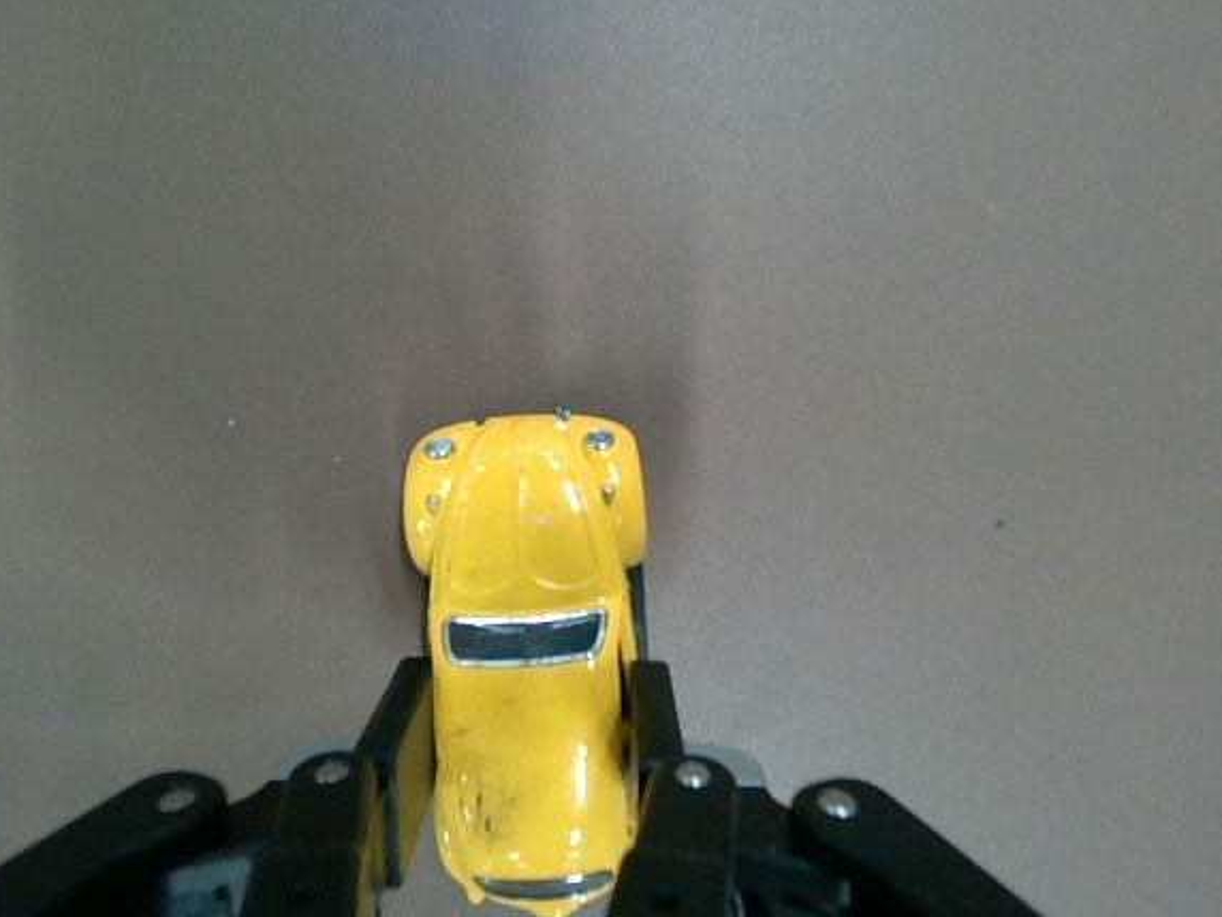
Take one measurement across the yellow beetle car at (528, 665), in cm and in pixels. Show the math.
True span ≈ 3.9 cm
Endpoints: (434, 675), (642, 654)
Apparent span = √((642 - 434)² + (675 - 654)²) = 209 px
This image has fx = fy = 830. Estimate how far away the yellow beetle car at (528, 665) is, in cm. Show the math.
Distance = focal length · true span / apparent span = 830 · 3.9 / 209 = 15.5 cm
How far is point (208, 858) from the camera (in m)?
0.105
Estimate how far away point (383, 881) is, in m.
0.119
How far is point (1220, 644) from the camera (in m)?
0.185
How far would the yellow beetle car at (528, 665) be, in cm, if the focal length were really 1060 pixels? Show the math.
Distance = focal length · true span / apparent span = 1060 · 3.9 / 209 = 19.8 cm
